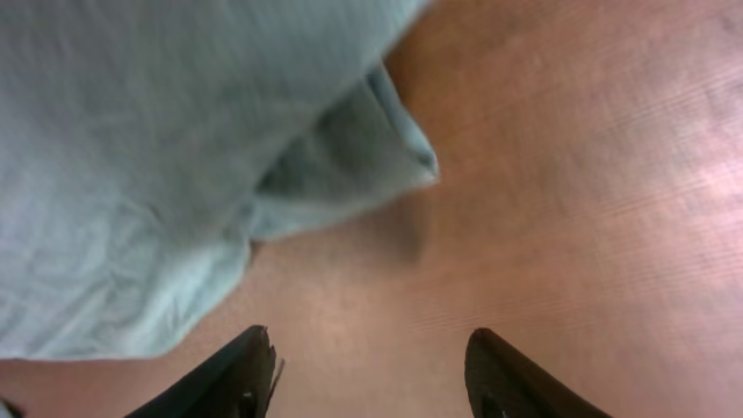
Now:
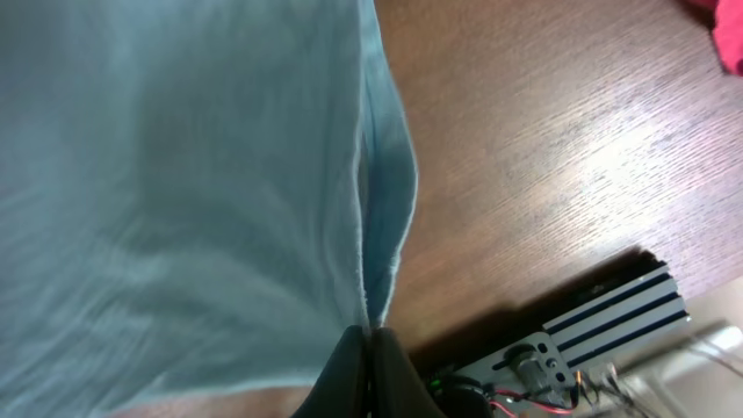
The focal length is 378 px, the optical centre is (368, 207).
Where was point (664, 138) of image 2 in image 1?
out of view
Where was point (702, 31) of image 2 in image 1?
out of view
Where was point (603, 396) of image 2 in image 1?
out of view
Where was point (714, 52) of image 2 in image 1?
out of view
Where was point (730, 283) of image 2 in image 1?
out of view
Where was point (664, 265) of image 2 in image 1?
out of view
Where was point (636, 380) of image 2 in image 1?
out of view
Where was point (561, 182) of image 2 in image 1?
out of view
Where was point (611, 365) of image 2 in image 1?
out of view
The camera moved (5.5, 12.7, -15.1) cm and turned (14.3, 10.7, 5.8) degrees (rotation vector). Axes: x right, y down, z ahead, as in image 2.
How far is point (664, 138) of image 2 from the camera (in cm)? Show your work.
In image 1: out of view, so can't triangulate
Depth by eye ~ 26.8 cm
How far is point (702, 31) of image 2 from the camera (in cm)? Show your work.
In image 1: out of view, so can't triangulate
Depth by eye ~ 24.4 cm
